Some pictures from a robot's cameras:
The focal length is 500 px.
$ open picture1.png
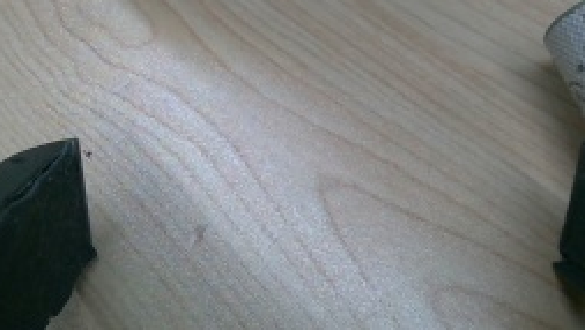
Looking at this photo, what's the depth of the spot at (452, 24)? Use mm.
119 mm
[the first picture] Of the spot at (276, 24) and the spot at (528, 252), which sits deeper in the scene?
The spot at (276, 24)
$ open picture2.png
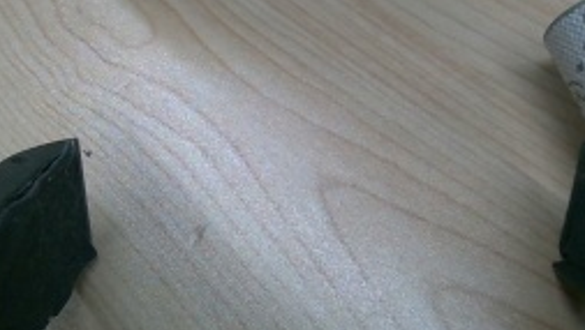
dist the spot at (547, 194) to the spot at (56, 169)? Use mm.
91 mm
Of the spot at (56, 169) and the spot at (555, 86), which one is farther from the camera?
The spot at (555, 86)
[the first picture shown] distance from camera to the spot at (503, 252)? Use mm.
98 mm
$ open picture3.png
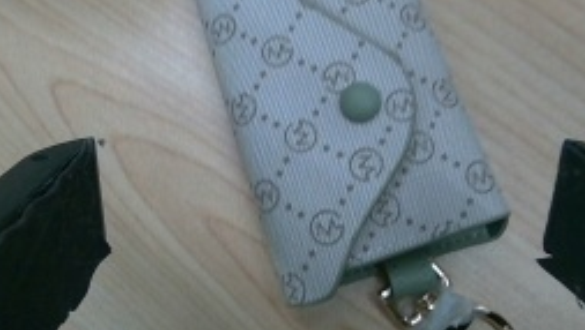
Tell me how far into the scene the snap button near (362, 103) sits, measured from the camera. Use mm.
128 mm
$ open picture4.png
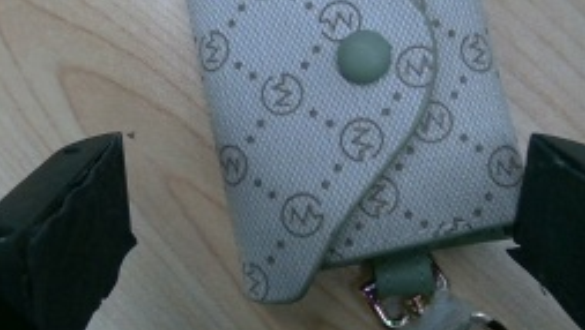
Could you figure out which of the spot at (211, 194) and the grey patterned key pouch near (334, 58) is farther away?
The spot at (211, 194)
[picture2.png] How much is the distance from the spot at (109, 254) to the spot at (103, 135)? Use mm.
26 mm
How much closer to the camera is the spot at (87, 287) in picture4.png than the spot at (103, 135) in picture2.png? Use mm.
27 mm
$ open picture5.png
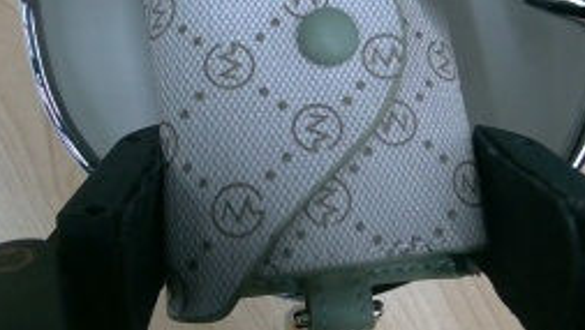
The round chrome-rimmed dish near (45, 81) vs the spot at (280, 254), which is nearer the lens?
The spot at (280, 254)
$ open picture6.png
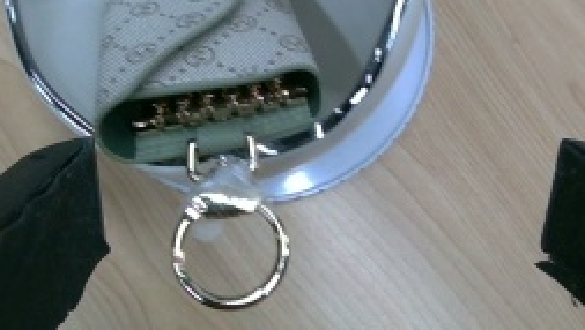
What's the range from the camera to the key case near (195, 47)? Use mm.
139 mm
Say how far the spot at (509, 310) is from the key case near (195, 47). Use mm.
186 mm
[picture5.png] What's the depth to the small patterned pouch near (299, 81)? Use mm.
84 mm
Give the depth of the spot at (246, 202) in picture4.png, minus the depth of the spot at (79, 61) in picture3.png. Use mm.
-56 mm
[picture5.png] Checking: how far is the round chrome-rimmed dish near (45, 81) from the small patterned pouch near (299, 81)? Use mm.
62 mm
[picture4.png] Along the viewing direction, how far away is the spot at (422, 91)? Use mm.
99 mm
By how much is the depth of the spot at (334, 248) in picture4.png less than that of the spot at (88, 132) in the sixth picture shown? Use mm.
42 mm
